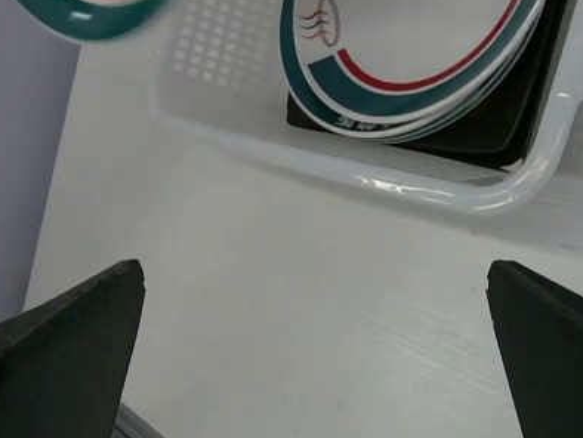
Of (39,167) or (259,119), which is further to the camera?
(39,167)

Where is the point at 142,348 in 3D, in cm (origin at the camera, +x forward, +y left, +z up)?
(62.3, 15.5, -13.4)

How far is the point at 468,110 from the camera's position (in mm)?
333

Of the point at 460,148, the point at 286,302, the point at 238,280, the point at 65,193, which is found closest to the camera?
the point at 460,148

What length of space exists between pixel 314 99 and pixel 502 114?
13.0 centimetres

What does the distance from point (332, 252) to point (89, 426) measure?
13.74 inches

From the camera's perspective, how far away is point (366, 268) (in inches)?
17.15

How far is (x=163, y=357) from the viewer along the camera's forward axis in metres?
0.597

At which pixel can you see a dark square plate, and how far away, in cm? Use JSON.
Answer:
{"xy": [499, 139], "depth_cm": 32.6}

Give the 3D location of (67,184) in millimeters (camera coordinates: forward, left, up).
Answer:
(782, 296, 47)

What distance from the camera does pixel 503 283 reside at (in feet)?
0.446

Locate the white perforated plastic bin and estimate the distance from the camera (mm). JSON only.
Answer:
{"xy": [491, 188], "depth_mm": 267}

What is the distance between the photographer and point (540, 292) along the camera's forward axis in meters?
0.114

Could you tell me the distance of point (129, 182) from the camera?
0.675m

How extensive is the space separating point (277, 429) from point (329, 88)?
27.7 cm

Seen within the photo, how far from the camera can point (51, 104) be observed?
84.1 cm

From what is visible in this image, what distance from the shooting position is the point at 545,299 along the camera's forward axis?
0.365ft

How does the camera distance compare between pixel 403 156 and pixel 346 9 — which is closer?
pixel 403 156

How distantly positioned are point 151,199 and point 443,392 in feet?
1.258
